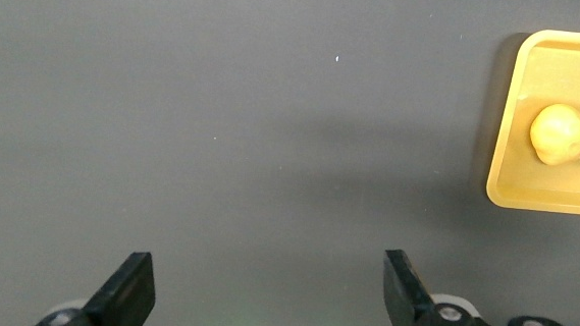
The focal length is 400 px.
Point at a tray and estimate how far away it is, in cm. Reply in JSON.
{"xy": [567, 67], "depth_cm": 56.4}
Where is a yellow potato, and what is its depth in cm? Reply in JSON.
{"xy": [558, 133], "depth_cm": 54.0}
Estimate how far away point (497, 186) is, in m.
0.610
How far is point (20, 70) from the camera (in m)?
0.586
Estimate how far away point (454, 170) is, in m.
0.613
